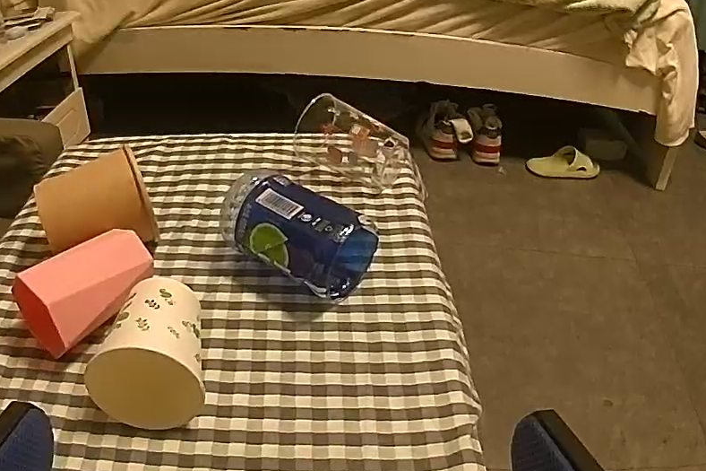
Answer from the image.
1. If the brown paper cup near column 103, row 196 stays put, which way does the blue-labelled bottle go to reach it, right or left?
left
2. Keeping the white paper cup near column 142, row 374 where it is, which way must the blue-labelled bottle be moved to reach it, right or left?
left
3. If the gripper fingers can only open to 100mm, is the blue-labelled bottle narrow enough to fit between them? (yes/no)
yes
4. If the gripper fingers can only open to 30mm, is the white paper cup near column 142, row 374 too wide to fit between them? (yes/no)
yes
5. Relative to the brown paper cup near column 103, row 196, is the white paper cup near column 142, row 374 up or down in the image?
down
